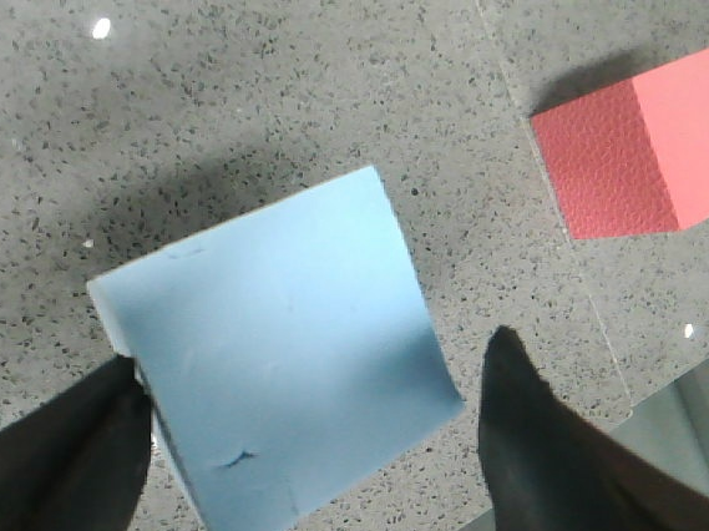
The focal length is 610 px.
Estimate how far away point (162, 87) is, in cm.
23.1
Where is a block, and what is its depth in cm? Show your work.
Pixel: (636, 152)
Opposite edges: (627, 80), (683, 228)
Apparent size = sqrt((683 - 627)^2 + (228 - 80)^2) = 158 px
True size ≈ 5.8 cm
Distance from the camera = focal length * true size / apparent size = 610 * 5.8 / 158 = 22.4 cm
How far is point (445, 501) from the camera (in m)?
0.265
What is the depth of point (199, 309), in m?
0.116
